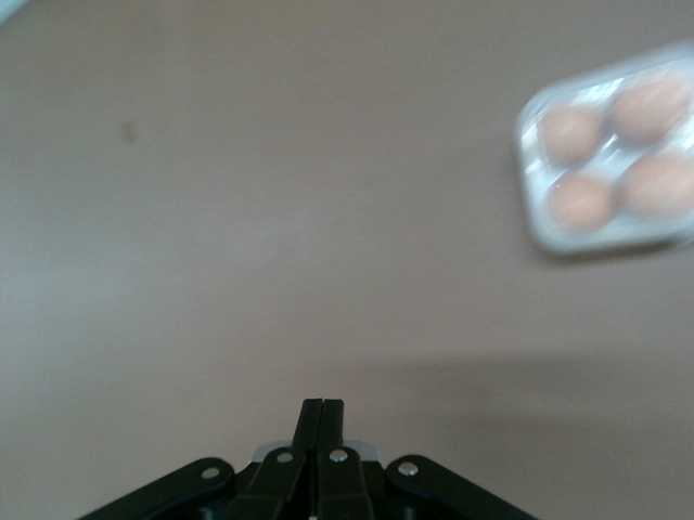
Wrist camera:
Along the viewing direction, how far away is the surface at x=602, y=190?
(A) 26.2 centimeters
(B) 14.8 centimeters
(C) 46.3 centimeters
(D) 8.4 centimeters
(A)
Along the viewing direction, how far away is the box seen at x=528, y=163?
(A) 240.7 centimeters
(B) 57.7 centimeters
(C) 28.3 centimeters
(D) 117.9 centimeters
(C)
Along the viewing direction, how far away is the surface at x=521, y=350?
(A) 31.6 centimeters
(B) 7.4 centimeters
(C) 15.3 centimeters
(A)
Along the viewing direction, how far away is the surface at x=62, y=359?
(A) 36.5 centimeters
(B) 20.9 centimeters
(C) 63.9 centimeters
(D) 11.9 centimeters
(C)
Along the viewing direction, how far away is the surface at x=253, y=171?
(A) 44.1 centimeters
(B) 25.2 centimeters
(A)
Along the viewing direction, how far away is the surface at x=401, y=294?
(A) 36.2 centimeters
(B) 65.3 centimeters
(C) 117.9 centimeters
(A)
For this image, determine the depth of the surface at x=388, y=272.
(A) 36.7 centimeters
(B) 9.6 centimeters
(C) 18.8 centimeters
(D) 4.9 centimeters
(A)
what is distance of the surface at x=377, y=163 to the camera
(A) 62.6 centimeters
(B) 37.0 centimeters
(B)
